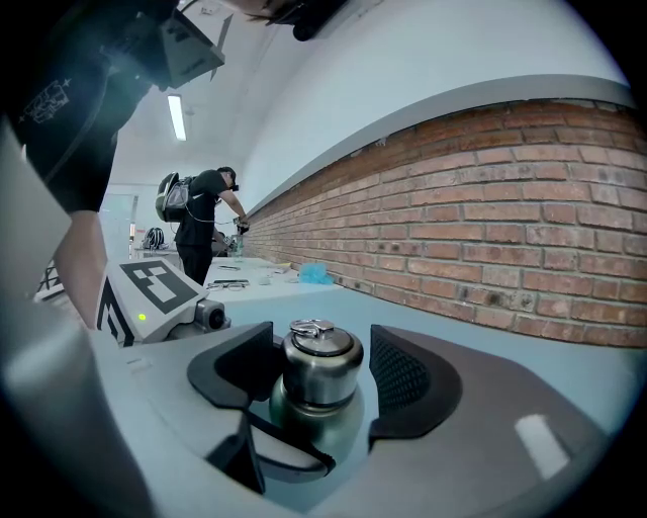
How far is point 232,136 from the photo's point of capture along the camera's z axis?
2.348 meters

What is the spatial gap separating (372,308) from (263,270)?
2.471 feet

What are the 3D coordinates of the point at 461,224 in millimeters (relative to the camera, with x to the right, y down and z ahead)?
(399, -89, 342)

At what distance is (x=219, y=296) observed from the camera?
0.457m

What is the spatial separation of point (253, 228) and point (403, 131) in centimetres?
241.2

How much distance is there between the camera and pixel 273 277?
809mm

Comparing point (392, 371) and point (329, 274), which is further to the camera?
point (329, 274)

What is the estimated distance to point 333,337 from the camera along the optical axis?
81mm

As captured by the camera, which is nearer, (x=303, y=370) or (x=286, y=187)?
(x=303, y=370)

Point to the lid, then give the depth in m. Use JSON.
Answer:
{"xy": [321, 356], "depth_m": 0.081}

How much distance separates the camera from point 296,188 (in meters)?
1.146

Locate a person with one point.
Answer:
(202,228)

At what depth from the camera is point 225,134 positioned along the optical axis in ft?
7.401

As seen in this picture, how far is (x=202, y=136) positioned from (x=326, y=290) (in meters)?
3.769

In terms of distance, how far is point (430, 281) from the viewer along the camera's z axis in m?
0.416

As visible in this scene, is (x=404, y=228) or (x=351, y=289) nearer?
(x=404, y=228)

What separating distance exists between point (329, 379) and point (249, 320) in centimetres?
34.6

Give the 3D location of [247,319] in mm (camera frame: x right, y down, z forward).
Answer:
(-188, 162, 349)

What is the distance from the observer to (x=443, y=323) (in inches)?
13.45
